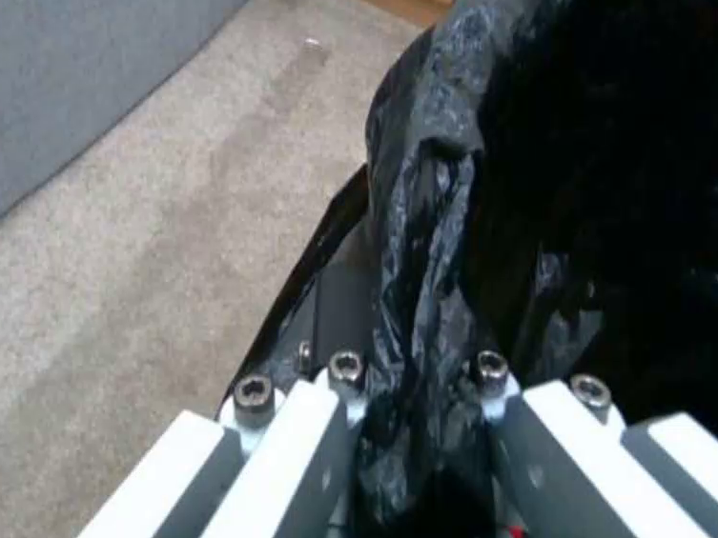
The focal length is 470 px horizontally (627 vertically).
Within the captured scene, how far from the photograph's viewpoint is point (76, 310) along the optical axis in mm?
446

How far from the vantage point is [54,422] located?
1.279 feet

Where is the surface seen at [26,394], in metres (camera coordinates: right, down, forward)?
(-0.288, 0.082, 0.395)

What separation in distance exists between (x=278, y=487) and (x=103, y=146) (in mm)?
596

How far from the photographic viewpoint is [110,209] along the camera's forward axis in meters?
0.520

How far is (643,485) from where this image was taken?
0.070 meters

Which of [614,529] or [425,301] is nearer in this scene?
[614,529]

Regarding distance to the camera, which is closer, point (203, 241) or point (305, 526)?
point (305, 526)

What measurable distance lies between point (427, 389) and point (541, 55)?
3.50 inches

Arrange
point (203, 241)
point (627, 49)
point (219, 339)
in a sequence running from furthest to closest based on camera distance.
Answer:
point (203, 241) → point (219, 339) → point (627, 49)

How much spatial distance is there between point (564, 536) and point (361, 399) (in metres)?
0.040

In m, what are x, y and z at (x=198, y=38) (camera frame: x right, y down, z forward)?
(-0.245, -0.265, 0.703)

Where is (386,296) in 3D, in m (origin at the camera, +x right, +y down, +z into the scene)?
(0.006, 0.004, 0.103)

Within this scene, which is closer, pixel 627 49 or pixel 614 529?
pixel 614 529

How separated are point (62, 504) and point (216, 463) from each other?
0.367 metres

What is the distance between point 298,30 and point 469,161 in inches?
30.90

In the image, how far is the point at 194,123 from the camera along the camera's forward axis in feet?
2.067

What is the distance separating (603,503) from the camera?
0.225ft

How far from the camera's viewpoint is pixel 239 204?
57.2 centimetres

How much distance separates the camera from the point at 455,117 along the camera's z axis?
0.115 metres

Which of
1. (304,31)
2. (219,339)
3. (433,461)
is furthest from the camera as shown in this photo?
(304,31)

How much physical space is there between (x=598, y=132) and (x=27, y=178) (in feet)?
1.778

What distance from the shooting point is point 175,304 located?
18.82 inches
